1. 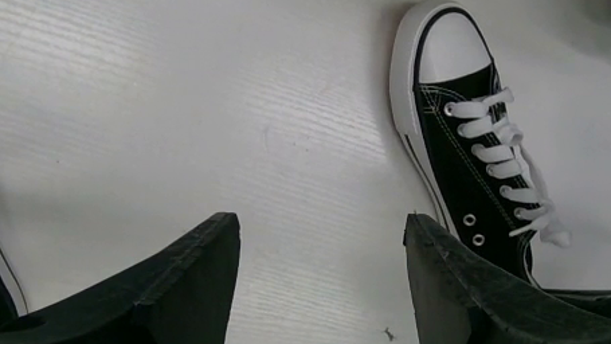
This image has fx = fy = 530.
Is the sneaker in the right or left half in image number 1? right
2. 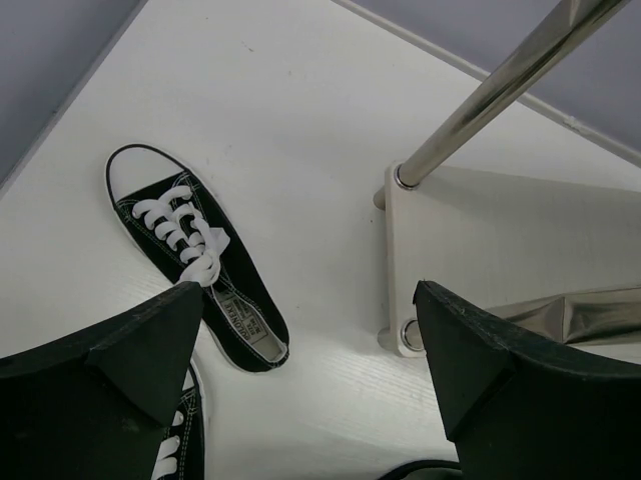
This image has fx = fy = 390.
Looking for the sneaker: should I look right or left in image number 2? left
